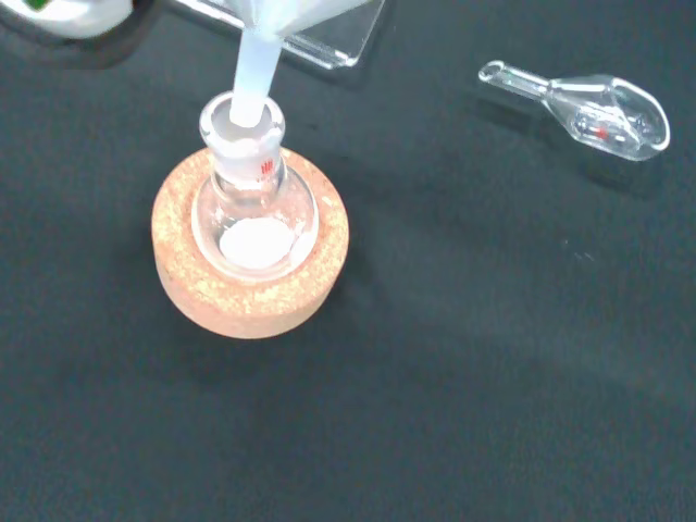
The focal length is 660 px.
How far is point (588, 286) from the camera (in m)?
0.329
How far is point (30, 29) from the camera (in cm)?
31.0
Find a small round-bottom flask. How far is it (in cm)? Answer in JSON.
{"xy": [255, 220], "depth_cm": 25.3}
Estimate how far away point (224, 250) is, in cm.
25.5
